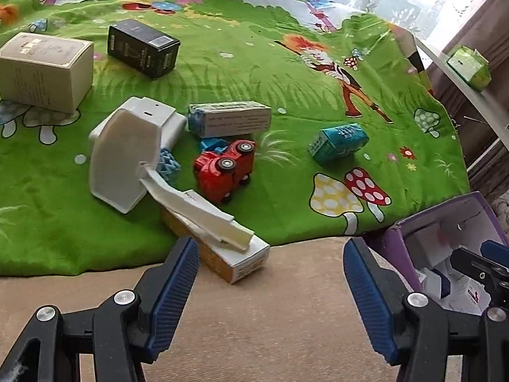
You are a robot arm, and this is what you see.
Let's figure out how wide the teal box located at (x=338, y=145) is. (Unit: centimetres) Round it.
Probably around 4 centimetres.
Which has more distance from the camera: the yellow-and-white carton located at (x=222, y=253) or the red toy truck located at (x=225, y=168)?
The red toy truck is farther.
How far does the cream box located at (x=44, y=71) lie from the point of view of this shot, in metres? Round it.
The depth is 0.18 metres.
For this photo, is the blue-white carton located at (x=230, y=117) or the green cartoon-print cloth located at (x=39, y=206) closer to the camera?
Should be the green cartoon-print cloth.
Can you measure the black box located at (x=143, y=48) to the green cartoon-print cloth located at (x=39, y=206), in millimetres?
Roughly 194 millimetres in a straight line.
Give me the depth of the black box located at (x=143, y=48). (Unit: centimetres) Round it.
Depth: 27 centimetres.
